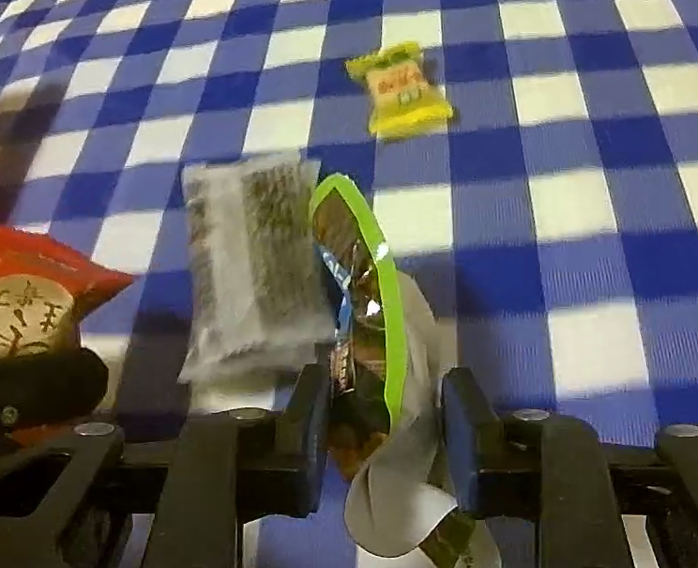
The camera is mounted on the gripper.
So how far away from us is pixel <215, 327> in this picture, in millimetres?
Maybe 205 mm.

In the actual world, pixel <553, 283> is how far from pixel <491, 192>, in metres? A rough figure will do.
That's roughly 0.04 m.

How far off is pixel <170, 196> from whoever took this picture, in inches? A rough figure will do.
Around 11 in.

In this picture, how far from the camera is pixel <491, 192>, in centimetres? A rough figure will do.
I'd say 24 cm.

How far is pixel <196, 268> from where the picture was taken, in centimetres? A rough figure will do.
Roughly 22 cm from the viewpoint.

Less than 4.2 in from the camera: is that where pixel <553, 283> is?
no

